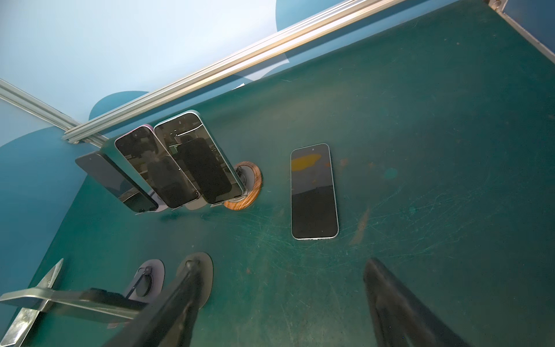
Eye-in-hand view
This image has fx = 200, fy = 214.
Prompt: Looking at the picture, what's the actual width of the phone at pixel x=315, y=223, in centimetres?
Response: 7.0 cm

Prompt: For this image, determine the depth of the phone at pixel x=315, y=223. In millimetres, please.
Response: 289 mm

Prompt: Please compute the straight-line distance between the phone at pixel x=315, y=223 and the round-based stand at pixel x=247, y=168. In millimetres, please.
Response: 168 mm

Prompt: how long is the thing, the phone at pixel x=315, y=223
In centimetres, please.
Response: 14.8 cm

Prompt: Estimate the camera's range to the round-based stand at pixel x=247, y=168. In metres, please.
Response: 0.387 m

